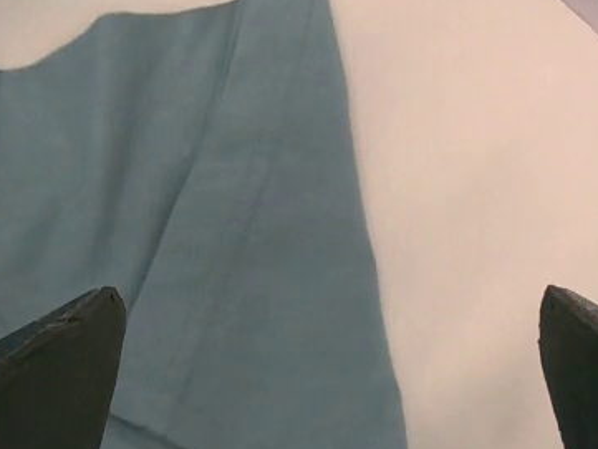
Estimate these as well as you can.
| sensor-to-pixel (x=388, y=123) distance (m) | 0.268 |
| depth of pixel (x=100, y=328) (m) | 0.137 |
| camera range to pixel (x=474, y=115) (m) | 0.278 |
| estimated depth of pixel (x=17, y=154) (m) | 0.236 |
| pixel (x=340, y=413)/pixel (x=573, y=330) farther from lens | pixel (x=340, y=413) |
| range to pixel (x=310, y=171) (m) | 0.254 |
